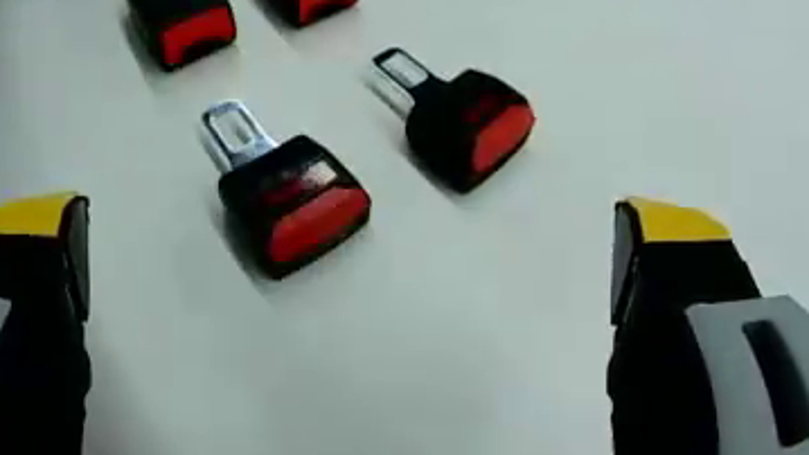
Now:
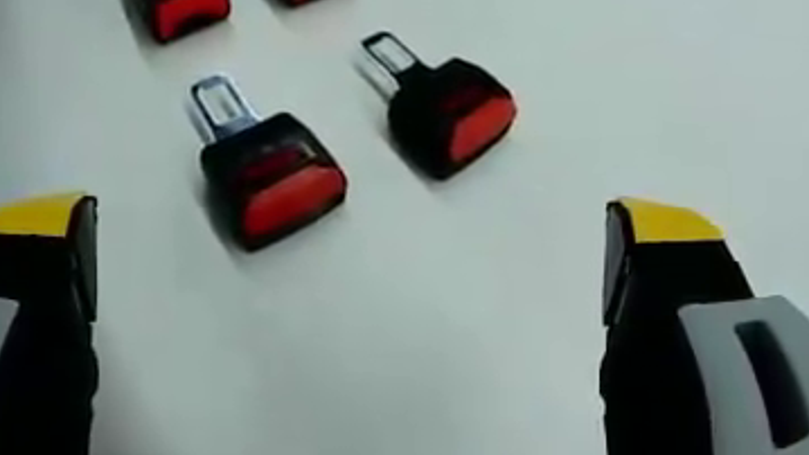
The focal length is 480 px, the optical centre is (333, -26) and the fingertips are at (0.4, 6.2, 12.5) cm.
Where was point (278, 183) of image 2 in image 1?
[301, 207]
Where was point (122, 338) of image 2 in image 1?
[130, 357]
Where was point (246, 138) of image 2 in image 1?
[264, 163]
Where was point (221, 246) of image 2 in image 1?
[245, 274]
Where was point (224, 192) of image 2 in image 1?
[244, 219]
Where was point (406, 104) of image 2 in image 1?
[423, 119]
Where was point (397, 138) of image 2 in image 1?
[416, 154]
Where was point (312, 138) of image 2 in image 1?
[332, 159]
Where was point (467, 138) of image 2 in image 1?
[488, 149]
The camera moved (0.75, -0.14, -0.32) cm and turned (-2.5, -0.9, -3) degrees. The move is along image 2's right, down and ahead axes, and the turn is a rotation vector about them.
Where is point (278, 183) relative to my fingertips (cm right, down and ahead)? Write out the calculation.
Same point in image 1: (301, 207)
Lens distortion: large, but it mostly cancels out here
Without the rotation = (301, 207) rotated by (2.5, 0.9, 3) degrees = (298, 180)
Parallax in x = 298 - 278 = 20 px
Pixels from centre = 298 - 333 = -35 px
Depth = (focal length * move right - pixels from centre * move ahead) / parallax = (480 * 0.75 - (-35) * (-0.32)) / 20 = (360 - 11.2) / 20 = 348.8 / 20 = 17.4 cm
Right of the camera: about -2.1 cm
Down from the camera: about 8.1 cm
From the fingertips = (right, down, depth) - fingertips = (-2.1, 8.1, 17.4) - (0.4, 6.2, 12.5) = (-2.5, 1.9, 4.9) cm
Between the fingers? no
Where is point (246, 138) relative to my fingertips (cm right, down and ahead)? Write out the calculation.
Same point in image 1: (264, 163)
Lens distortion: small
Without the rotation = (264, 163) rotated by (2.5, 0.9, 3) degrees = (264, 135)
Parallax in x = 264 - 246 = 18 px
Pixels from centre = 264 - 333 = -69 px
Depth = (focal length * move right - pixels from centre * move ahead) / parallax = (480 * 0.75 - (-69) * (-0.32)) / 18 = (360 - 22.08) / 18 = 337.92 / 18 = 18.8 cm
Right of the camera: about -3.6 cm
Down from the camera: about 6.8 cm
From the fingertips = (right, down, depth) - fingertips = (-3.6, 6.8, 18.8) - (0.4, 6.2, 12.5) = (-4.0, 0.6, 6.3) cm
Between the fingers? no
